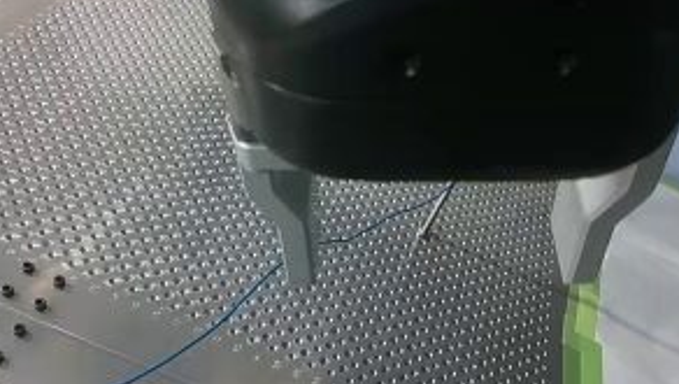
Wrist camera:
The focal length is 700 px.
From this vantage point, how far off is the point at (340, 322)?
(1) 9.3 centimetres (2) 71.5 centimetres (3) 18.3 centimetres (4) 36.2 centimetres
2
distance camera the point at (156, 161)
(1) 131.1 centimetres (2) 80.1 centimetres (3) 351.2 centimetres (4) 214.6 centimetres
2
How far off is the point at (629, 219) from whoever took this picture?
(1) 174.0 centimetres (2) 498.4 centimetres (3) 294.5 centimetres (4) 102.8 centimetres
4
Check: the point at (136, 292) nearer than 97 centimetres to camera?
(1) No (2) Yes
2
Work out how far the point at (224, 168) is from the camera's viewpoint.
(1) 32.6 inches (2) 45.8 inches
1
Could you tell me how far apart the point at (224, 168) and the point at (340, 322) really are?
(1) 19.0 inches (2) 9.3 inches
2
